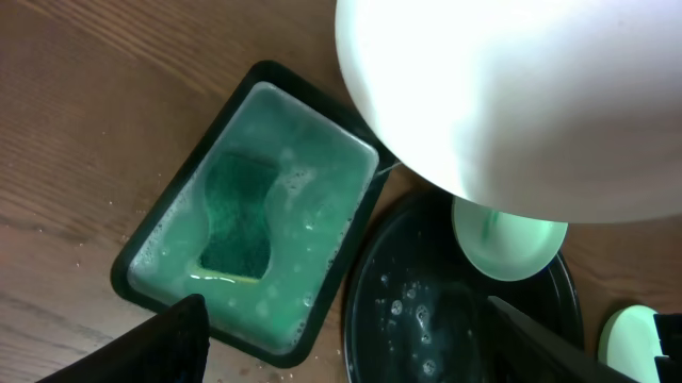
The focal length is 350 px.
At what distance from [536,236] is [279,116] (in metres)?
0.388

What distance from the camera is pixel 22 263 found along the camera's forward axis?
28.7 centimetres

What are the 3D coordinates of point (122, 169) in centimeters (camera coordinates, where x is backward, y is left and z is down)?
(-33.0, 21.3, -2.2)

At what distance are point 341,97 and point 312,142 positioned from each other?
0.080m

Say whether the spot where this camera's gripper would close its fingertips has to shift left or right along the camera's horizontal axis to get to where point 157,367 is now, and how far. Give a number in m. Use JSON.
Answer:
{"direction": "left", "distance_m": 0.038}

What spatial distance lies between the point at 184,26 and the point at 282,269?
0.291m

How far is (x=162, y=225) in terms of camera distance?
0.327m

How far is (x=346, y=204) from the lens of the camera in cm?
40.2

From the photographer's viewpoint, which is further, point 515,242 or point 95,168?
point 515,242

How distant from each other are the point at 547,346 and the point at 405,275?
1.173ft

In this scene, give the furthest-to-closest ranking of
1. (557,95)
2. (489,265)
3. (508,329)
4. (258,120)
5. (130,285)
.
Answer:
(489,265)
(258,120)
(130,285)
(557,95)
(508,329)

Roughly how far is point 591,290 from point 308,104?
515 millimetres

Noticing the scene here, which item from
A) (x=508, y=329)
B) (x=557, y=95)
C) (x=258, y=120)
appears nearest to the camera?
(x=508, y=329)

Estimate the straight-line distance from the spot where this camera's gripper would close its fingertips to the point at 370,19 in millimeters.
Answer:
135

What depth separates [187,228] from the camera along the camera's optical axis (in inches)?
13.18

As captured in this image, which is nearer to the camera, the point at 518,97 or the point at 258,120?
the point at 518,97

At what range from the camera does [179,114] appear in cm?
36.1

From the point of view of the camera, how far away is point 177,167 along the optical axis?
1.145 feet

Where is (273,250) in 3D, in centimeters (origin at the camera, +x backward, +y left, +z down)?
(-36.2, 7.3, 6.1)

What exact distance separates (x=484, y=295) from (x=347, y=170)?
0.245m

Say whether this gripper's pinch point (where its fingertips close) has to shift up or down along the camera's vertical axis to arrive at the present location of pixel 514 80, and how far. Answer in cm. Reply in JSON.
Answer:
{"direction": "up", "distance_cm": 8.5}

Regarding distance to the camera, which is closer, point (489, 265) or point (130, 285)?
point (130, 285)

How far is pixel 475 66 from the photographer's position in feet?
0.531

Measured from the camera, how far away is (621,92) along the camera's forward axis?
0.457 ft

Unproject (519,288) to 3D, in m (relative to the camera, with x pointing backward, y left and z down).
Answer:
(-0.476, -0.243, 0.134)

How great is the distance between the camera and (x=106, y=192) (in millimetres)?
320

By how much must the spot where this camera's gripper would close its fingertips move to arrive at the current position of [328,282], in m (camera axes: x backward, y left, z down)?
(-0.278, 0.015, 0.064)
